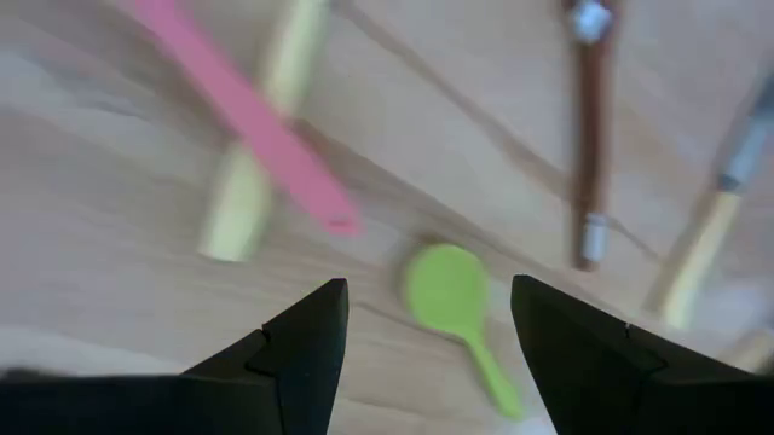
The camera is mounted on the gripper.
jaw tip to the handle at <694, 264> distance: 264 millimeters
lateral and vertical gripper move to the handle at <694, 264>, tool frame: right 205 millimeters and down 67 millimeters
